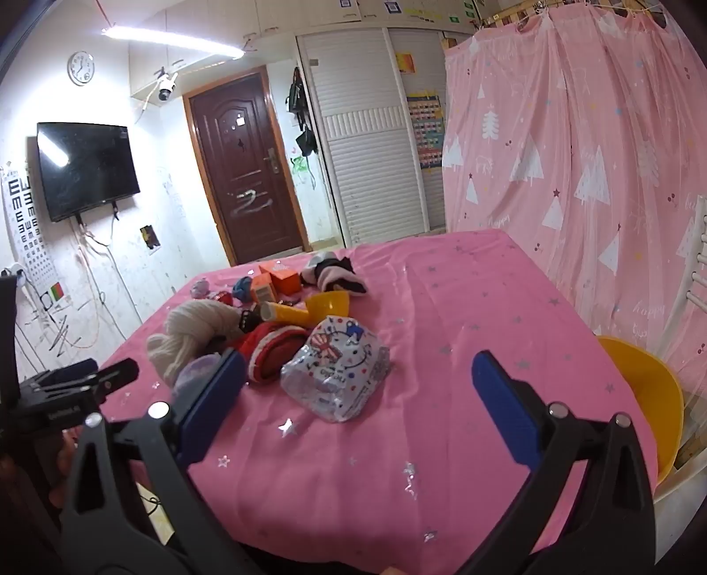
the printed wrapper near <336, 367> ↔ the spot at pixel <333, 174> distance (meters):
2.1
